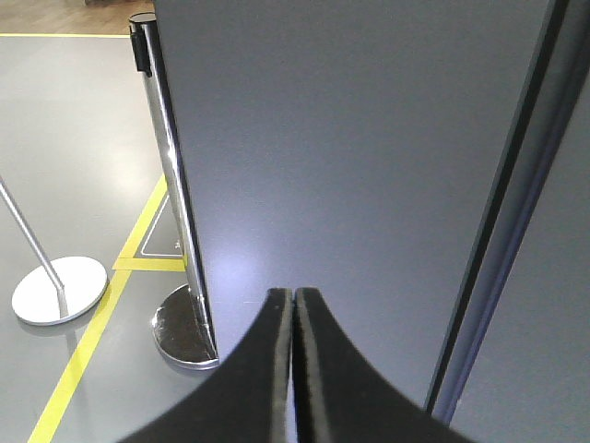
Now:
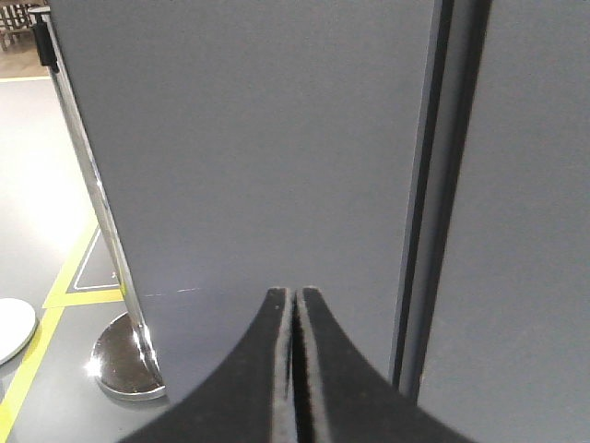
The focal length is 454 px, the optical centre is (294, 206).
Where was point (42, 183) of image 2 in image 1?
[117, 146]
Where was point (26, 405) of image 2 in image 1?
[94, 358]
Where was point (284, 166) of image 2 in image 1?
[354, 211]
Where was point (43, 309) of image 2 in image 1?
[113, 270]
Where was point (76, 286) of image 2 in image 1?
[143, 252]
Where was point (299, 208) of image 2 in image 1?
[362, 247]
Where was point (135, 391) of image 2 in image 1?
[189, 360]
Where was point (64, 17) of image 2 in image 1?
[175, 75]
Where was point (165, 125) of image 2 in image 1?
[251, 168]
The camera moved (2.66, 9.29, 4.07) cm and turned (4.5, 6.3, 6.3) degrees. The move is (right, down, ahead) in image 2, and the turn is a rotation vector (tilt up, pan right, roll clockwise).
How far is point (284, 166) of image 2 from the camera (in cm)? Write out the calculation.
Same point in image 1: (354, 211)
Lens distortion: small
With the camera's turn undone = (354, 211) rotated by (-4.5, -6.3, -6.3) degrees = (306, 243)
Parallax in y = 243 - 166 = 77 px
Pixels from centre = 243 - 206 = 37 px
Depth = (focal length * move down - pixels from centre * move ahead) / parallax = (454 * 9.29 - 37 * 4.07) / 77 = (4217.66 - 150.59) / 77 = 4067.07 / 77 = 52.8 cm
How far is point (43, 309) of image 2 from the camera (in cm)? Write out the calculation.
Same point in image 1: (113, 270)
Lens distortion: small
With the camera's turn undone = (113, 270) rotated by (-4.5, -6.3, -6.3) degrees = (60, 335)
Parallax in y = 335 - 309 = 26 px
Pixels from centre = 335 - 206 = 129 px
Depth = (focal length * move down - pixels from centre * move ahead) / parallax = (454 * 9.29 - 129 * 4.07) / 26 = (4217.66 - 525.03) / 26 = 3692.63 / 26 = 142.0 cm
